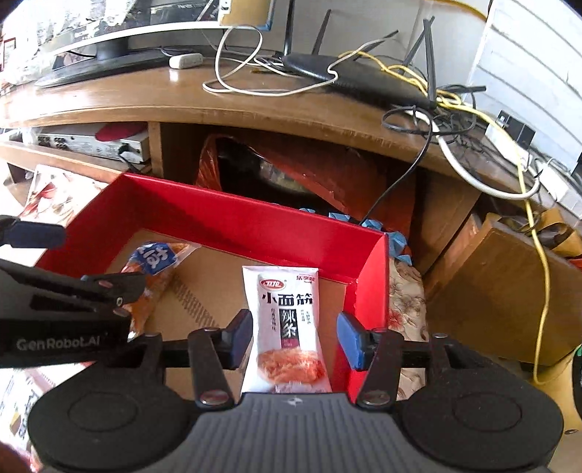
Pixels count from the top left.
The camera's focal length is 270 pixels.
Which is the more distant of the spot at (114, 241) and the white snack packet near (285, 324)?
It would be the spot at (114, 241).

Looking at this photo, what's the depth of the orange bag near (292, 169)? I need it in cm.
34.6 centimeters.

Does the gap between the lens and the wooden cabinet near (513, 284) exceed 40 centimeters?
Nope

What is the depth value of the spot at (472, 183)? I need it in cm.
The spot at (472, 183) sits about 23.1 centimeters away.

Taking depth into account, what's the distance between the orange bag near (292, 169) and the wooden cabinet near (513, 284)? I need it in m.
approx 0.325 meters

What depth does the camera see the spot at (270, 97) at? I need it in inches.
I'd say 11.0 inches.

